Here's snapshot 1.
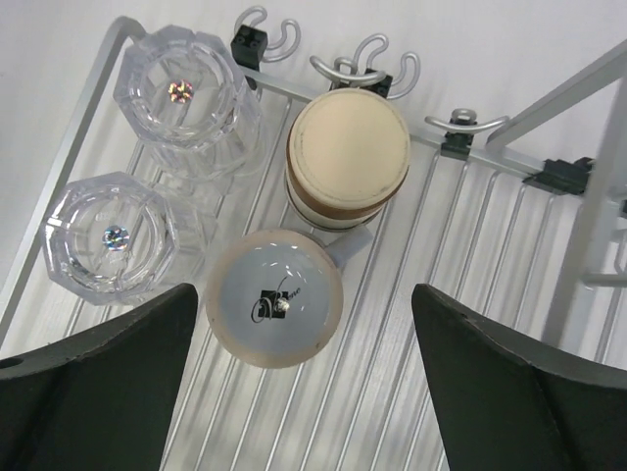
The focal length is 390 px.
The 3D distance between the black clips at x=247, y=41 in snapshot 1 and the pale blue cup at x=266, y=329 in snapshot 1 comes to 7.5 inches.
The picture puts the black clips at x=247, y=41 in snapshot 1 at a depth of 10.1 inches.
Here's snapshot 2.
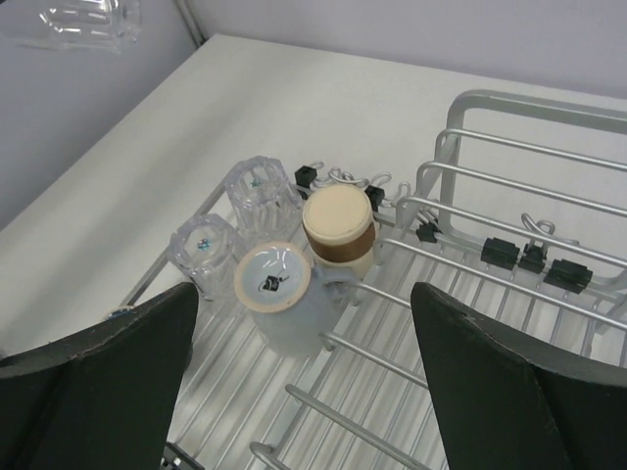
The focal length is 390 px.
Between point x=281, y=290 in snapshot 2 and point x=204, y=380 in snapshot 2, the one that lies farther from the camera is point x=204, y=380 in snapshot 2.
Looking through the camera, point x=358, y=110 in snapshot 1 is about 7.9 inches away.
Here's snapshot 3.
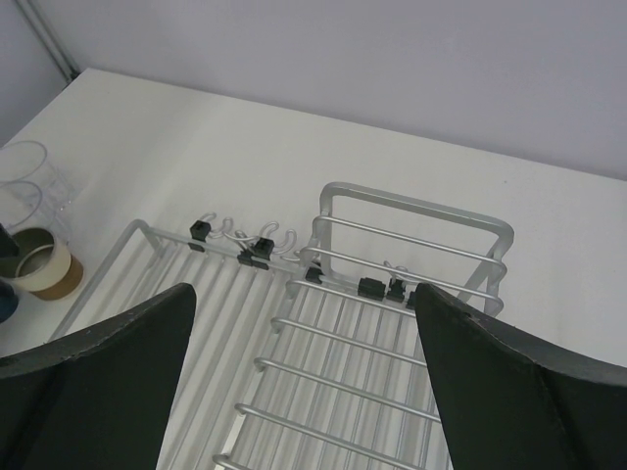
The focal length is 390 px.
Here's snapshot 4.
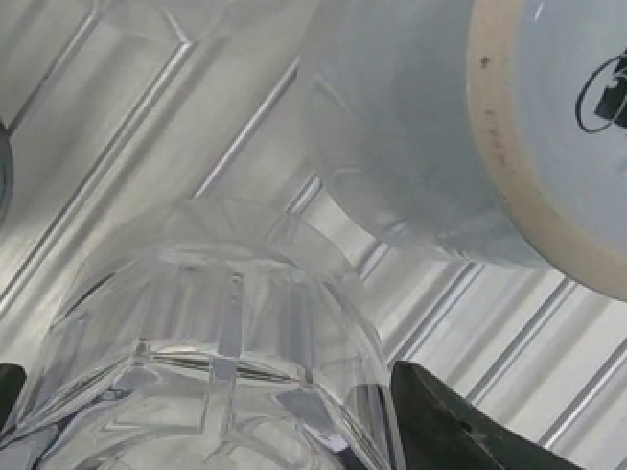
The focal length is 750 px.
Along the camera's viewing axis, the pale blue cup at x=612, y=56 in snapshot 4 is 4.3 inches out.
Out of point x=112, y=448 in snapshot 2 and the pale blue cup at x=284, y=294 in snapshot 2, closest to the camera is point x=112, y=448 in snapshot 2.
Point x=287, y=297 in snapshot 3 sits 20.0 inches from the camera.
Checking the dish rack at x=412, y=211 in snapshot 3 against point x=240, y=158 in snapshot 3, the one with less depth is the dish rack at x=412, y=211 in snapshot 3.
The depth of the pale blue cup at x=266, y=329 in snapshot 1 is 7.4 inches.
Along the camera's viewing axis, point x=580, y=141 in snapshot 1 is 13.4 inches out.
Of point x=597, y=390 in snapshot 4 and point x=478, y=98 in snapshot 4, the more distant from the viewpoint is point x=597, y=390 in snapshot 4.
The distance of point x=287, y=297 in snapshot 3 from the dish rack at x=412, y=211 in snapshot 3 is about 10.1 inches.
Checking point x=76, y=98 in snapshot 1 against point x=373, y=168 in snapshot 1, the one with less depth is point x=373, y=168 in snapshot 1.
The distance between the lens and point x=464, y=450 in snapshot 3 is 4.0 inches.
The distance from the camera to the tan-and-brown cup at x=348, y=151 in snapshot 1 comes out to 7.9 inches.
